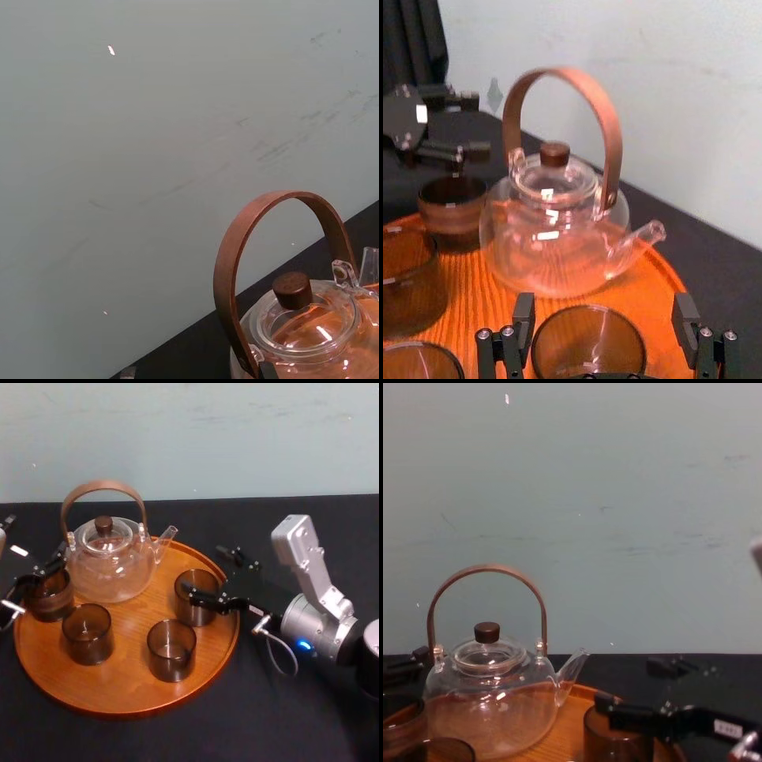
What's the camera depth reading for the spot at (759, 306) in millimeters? 308 mm
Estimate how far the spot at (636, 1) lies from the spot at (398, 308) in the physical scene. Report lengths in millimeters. 431 mm
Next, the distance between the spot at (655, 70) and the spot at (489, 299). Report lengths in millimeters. 341 mm
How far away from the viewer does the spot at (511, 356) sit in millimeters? 144 mm
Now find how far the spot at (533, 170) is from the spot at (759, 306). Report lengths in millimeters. 246 mm
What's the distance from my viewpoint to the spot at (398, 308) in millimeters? 252 mm
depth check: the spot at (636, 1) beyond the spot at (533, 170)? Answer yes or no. yes
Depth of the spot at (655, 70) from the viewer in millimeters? 445 mm
